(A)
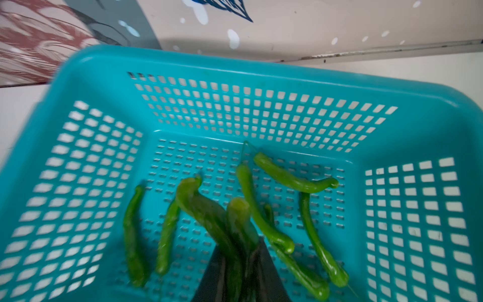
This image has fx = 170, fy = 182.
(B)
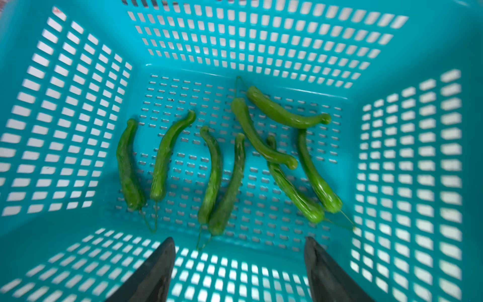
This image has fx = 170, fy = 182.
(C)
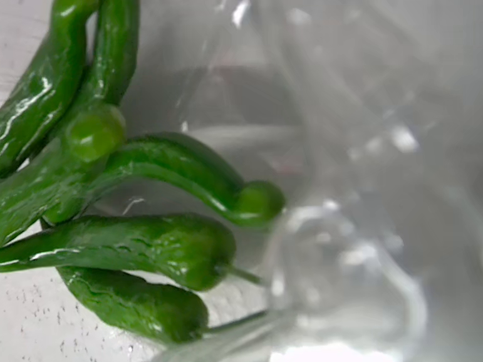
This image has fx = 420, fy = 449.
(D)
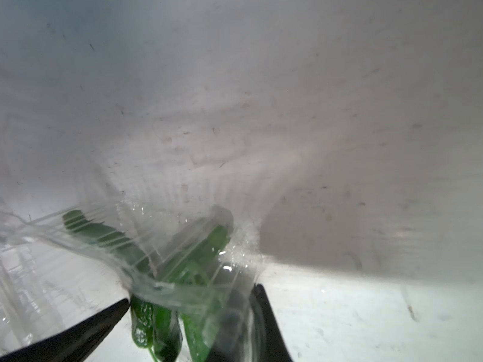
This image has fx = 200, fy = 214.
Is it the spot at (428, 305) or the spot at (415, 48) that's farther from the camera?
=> spot at (428, 305)
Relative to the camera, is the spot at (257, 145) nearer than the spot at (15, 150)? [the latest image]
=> Yes
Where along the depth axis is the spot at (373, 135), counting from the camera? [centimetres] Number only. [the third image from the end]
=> 18.0
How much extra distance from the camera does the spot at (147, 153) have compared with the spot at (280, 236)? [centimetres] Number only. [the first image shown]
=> 5.6
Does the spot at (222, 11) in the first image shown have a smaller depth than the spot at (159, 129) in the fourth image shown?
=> No
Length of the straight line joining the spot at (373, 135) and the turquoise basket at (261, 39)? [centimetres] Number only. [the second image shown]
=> 15.1
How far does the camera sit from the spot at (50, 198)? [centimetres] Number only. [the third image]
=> 11.4
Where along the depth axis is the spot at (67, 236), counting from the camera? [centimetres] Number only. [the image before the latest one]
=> 12.0
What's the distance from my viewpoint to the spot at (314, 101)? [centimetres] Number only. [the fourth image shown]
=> 7.7
